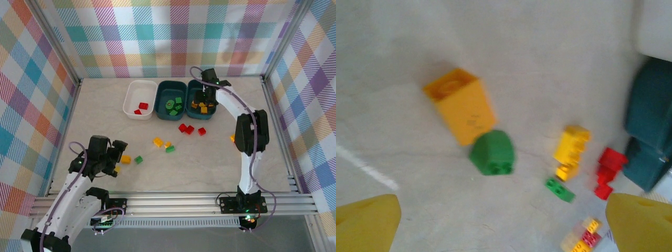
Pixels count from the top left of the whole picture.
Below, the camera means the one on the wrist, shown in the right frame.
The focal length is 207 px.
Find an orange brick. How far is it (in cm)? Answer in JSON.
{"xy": [462, 107], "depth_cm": 12.8}
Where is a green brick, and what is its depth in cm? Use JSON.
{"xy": [493, 153], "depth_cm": 17.2}
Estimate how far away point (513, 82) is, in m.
0.18
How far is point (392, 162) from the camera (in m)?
0.15
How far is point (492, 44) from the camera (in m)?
0.16
